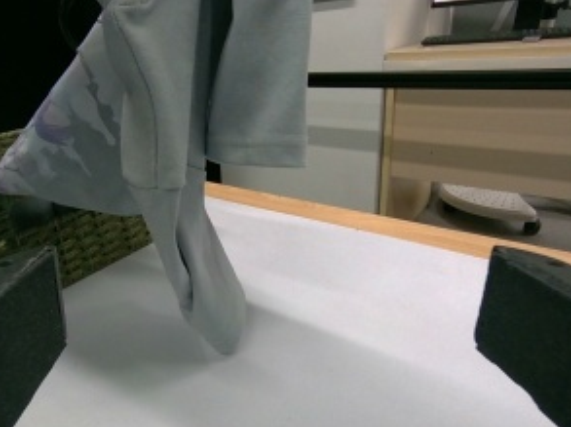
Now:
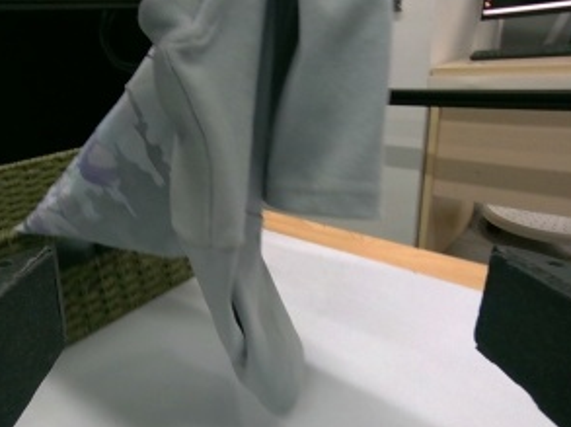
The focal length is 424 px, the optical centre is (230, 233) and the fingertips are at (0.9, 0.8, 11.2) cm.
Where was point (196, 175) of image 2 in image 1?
[142, 125]
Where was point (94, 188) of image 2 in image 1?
[49, 146]
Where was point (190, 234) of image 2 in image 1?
[138, 178]
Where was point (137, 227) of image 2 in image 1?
[92, 185]
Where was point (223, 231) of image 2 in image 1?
[167, 173]
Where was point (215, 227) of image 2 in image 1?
[160, 170]
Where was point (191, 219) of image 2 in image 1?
[139, 165]
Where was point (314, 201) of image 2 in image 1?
[248, 153]
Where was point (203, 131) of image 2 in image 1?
[147, 84]
